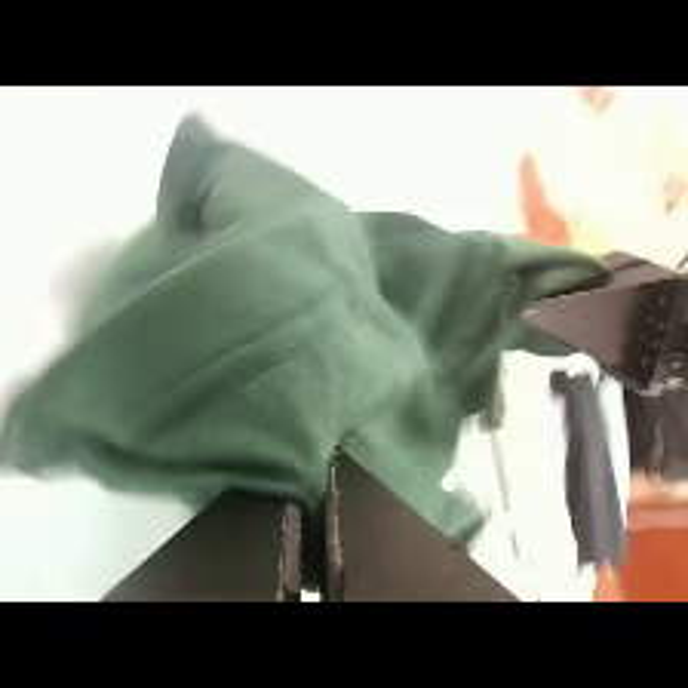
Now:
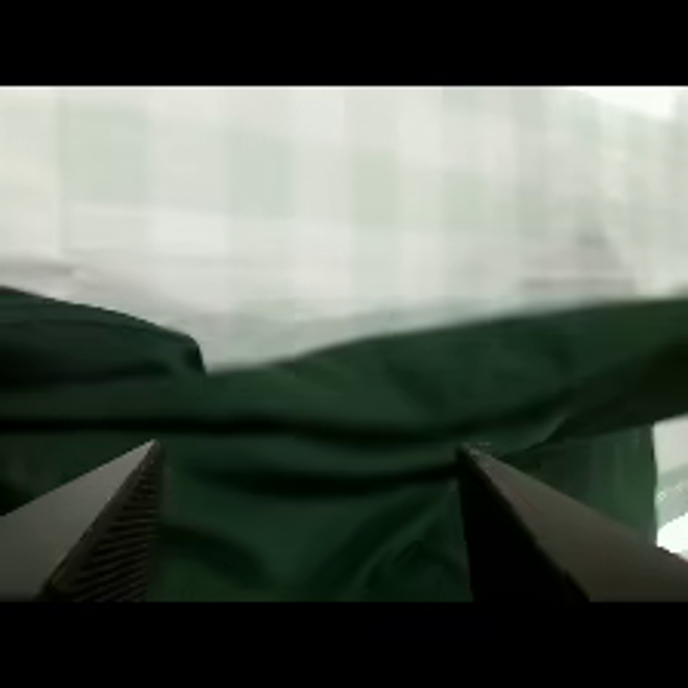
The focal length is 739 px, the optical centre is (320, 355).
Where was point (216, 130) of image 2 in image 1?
out of view
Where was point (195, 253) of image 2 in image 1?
out of view
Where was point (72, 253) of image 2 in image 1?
out of view
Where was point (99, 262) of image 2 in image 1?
out of view
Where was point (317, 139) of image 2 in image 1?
out of view
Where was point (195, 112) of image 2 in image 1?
out of view
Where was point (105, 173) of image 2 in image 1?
out of view
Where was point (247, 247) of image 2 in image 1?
out of view
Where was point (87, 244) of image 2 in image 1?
out of view
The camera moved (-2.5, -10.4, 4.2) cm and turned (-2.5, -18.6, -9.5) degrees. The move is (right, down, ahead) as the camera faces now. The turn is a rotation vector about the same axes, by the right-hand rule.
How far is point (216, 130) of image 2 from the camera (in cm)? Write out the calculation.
In image 1: out of view, so can't triangulate
Depth ≈ 32.6 cm
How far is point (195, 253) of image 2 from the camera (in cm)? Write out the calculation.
In image 1: out of view, so can't triangulate
Depth ≈ 31.8 cm
